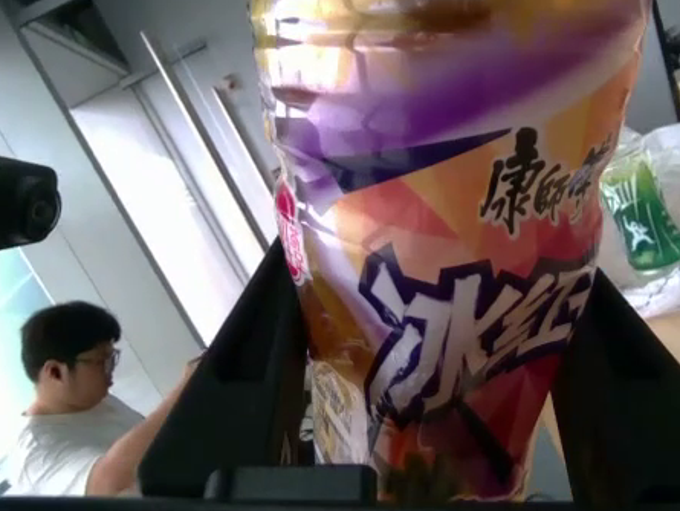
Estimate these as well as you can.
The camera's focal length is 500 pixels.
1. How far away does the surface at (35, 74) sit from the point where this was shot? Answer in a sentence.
From where the picture was taken, the surface at (35, 74) is about 2240 mm away.
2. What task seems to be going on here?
The gripper seems to be picking up or holding a bottled drink.
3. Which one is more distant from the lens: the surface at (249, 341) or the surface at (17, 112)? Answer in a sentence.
Of the surface at (249, 341) and the surface at (17, 112), the one with the larger depth is the surface at (17, 112).
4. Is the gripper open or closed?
It looks closed around an object, with its jaws held apart by it.
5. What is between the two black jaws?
A bottle with an orange and purple label
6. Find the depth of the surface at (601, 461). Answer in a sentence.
Seen from the camera, the surface at (601, 461) lies at a depth of 76 mm.
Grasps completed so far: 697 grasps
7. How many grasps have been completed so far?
697 grasps have been completed so far.
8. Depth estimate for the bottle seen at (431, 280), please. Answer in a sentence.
By my estimate, the bottle seen at (431, 280) is 76 mm from the camera.
